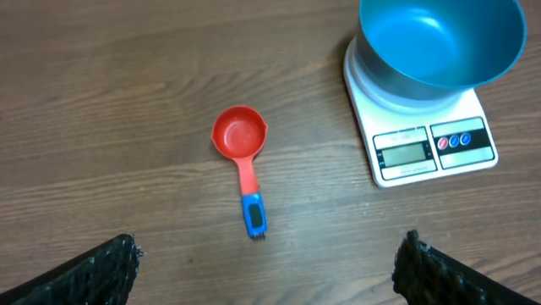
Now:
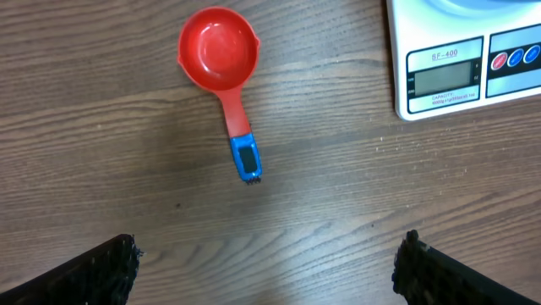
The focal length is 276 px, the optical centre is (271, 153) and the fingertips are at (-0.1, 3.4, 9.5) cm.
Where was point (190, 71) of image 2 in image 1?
[218, 145]
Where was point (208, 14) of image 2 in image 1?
[234, 111]
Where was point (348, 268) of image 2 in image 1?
out of view
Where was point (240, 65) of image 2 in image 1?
[253, 142]
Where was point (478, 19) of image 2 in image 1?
[418, 115]
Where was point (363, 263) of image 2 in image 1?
out of view
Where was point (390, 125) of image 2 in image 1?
[372, 193]
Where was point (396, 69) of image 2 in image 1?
[367, 149]
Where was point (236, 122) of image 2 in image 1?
[247, 183]
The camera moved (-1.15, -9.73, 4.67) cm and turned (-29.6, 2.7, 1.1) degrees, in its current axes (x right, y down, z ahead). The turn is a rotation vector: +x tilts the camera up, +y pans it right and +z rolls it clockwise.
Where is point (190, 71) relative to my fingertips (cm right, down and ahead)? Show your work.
Match in image 1: (218, 145)
Lens distortion: small
With the camera's turn undone = (218, 145) rotated by (29.6, -2.7, -1.1) degrees = (192, -14)
Disparity in y = -14 − 71 = -85 px
Pixels from centre = -14 − 153 = -167 px
Depth = (focal length × move down − pixels from centre × move ahead) ÷ disparity = (276 × (-9.73) − (-167) × 4.67) ÷ (-85) = (-2685.48 − (-779.89)) ÷ (-85) = -1905.59 ÷ (-85) = 22.4 cm
Right of the camera = (x − centre x) × depth ÷ focal length = (190 − 271) × 22.4 ÷ 276 = -6.6 cm
Down from the camera = (y − centre y) × depth ÷ focal length = (71 − 153) × 22.4 ÷ 276 = -6.7 cm
From the fingertips = (right, down, depth) − fingertips = (-6.6, -6.7, 22.4) − (-0.1, 3.4, 9.5) = (-6.5, -10.1, 12.9) cm
Between the fingers? no
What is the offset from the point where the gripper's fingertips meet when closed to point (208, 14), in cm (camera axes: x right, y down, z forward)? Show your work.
Match in image 1: (234, 111)
Lens distortion: small
With the camera's turn undone = (234, 111) rotated by (29.6, -2.7, -1.1) degrees = (206, -65)
Disparity in y = -65 − 14 = -79 px
Pixels from centre = -65 − 153 = -218 px
Depth = (focal length × move down − pixels from centre × move ahead) ÷ disparity = (276 × (-9.73) − (-218) × 4.67) ÷ (-79) = (-2685.48 − (-1018.06)) ÷ (-79) = -1667.42 ÷ (-79) = 21.1 cm
Right of the camera = (x − centre x) × depth ÷ focal length = (208 − 271) × 21.1 ÷ 276 = -4.8 cm
Down from the camera = (y − centre y) × depth ÷ focal length = (14 − 153) × 21.1 ÷ 276 = -10.6 cm
From the fingertips = (right, down, depth) − fingertips = (-4.8, -10.6, 21.1) − (-0.1, 3.4, 9.5) = (-4.7, -14.0, 11.6) cm
Between the fingers? no
